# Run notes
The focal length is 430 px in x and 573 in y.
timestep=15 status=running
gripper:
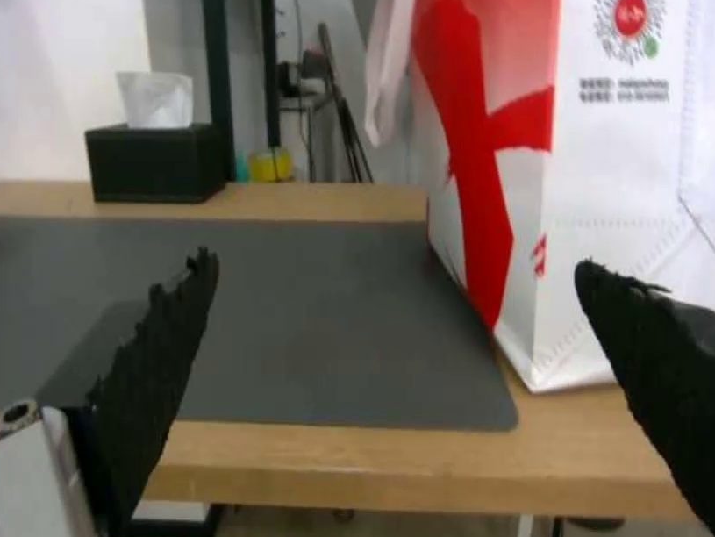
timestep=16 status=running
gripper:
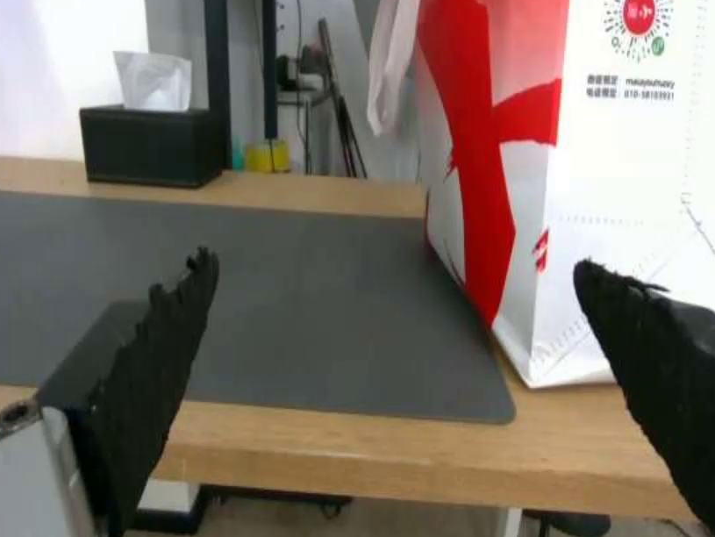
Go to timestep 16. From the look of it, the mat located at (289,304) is 397 millimetres from the camera.
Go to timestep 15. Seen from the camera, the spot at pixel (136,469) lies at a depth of 81 millimetres.
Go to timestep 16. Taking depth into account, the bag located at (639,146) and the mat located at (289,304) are 285 millimetres apart.
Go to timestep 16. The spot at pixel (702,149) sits 258 millimetres from the camera.
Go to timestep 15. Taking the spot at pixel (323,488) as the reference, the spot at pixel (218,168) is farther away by 571 millimetres.
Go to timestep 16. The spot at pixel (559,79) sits 252 millimetres from the camera.
